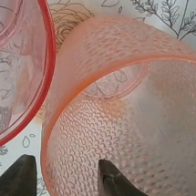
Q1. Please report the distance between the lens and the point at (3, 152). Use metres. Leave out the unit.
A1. 0.230

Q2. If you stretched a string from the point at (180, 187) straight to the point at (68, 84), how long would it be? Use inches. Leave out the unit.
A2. 2.9

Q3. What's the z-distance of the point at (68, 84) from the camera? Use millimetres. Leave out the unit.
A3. 121

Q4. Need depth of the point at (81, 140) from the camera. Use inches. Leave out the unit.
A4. 7.5

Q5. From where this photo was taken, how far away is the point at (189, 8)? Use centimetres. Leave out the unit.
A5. 20.8

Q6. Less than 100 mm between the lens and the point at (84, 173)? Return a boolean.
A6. False

